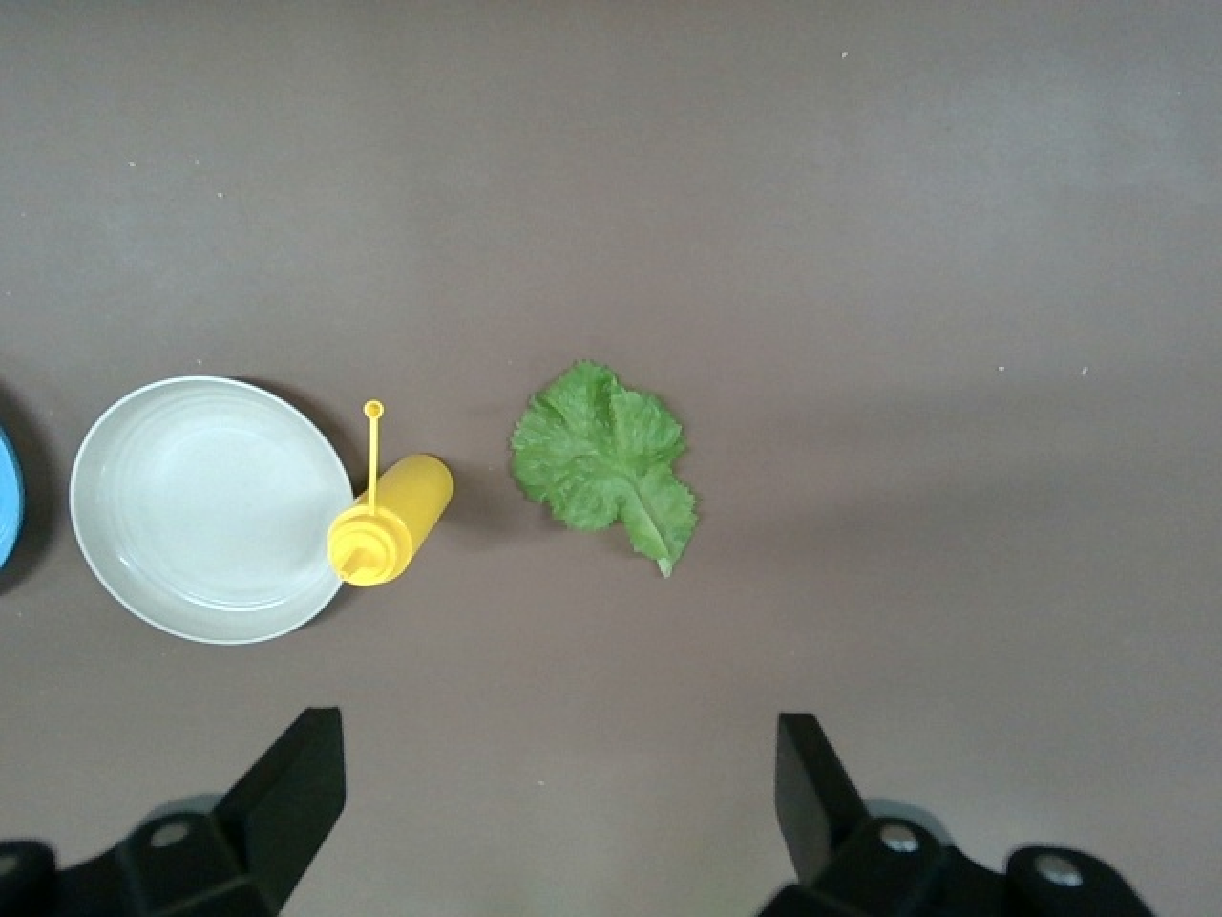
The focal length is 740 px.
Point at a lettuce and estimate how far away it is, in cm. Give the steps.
Location: (602, 465)
Edge pixels: (526, 410), (696, 512)
Size in the image = √((696 - 526)² + (512 - 410)²) = 198 px
Physical size ≈ 14.7 cm
Depth = focal length × physical size / size in the image = 740 × 14.7 / 198 = 54.9 cm
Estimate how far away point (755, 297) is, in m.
0.53
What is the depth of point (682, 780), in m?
0.61
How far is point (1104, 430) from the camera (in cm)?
56.1
